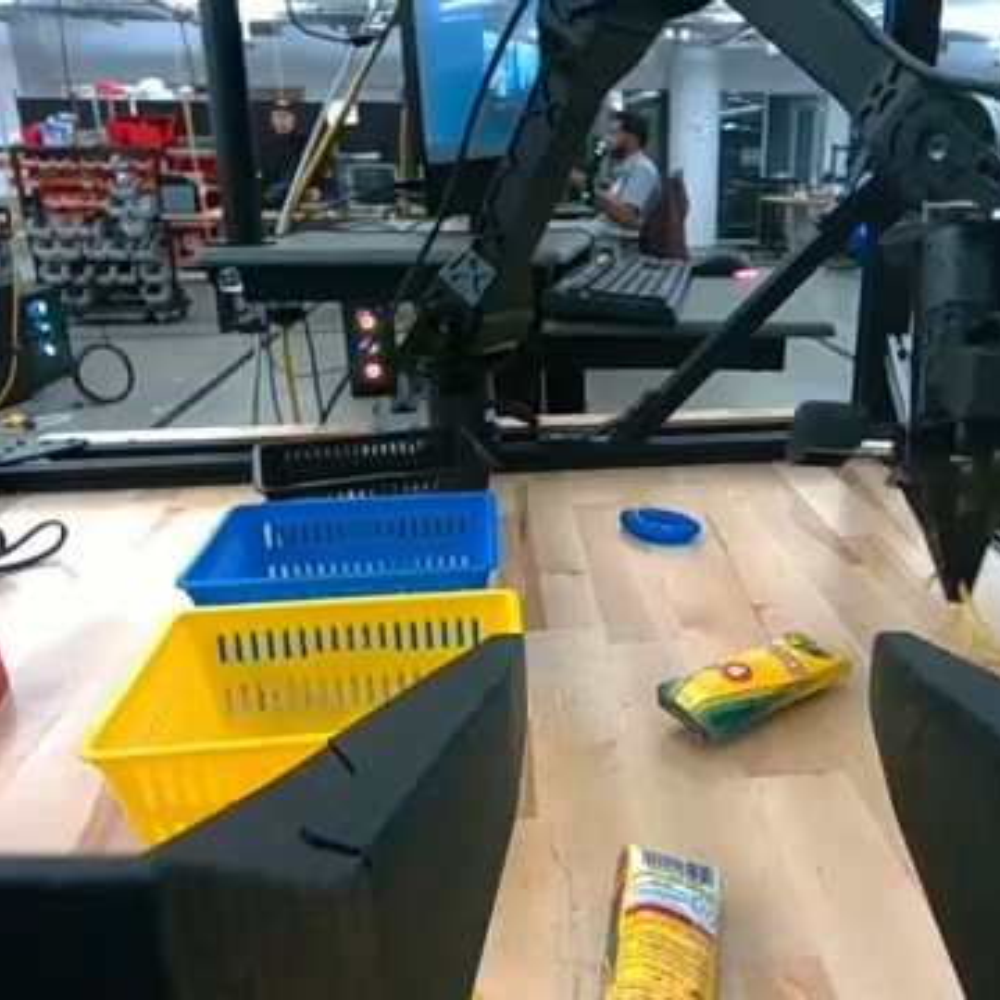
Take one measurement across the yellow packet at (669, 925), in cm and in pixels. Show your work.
Physical size ~ 3.2 cm
Edges: (613, 921), (715, 930)
Size in the image = sqrt((715 - 613)**2 + (930 - 921)**2) = 102 px
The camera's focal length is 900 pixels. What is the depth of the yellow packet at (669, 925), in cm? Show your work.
Distance from the camera = focal length * physical size / size in the image = 900 * 3.2 / 102 = 28.2 cm
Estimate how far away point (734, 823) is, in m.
0.350
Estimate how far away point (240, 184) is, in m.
1.132
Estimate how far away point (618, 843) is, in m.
0.340
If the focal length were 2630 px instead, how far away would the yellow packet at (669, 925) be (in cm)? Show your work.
Distance from the camera = focal length * physical size / size in the image = 2630 * 3.2 / 102 = 82.5 cm
